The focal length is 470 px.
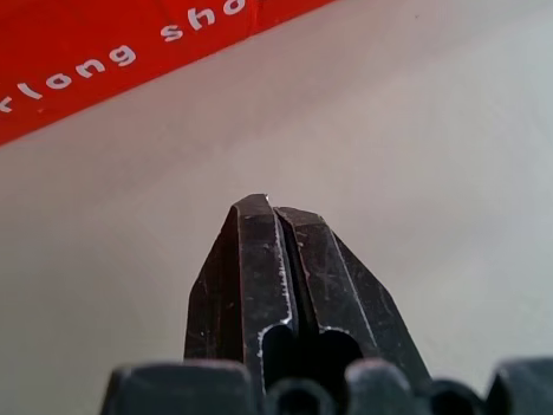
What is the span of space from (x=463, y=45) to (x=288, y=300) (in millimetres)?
134

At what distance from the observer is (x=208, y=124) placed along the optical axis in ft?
0.52

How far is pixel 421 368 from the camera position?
2.43 inches

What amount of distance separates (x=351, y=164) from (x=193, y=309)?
9.5cm

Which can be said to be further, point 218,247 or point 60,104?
point 60,104

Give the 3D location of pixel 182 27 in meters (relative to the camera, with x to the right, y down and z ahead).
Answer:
(-0.030, -0.057, 0.144)

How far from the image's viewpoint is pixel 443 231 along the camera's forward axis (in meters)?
0.15

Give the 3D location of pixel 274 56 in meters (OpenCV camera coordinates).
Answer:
(-0.001, -0.054, 0.164)

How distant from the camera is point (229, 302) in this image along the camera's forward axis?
6.6 centimetres

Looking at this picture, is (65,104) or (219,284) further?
(65,104)

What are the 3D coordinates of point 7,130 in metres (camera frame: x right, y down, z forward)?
(-0.094, -0.027, 0.154)

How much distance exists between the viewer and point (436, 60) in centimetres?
16.1

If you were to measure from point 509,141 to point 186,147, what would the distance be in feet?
0.35

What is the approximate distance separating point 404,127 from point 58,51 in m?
0.11

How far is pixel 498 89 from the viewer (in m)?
0.16

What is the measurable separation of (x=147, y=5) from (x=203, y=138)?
0.05 m

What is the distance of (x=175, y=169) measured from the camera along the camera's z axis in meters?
0.15

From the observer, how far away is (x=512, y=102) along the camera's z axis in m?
0.16

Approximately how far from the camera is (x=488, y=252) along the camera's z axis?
0.479 feet
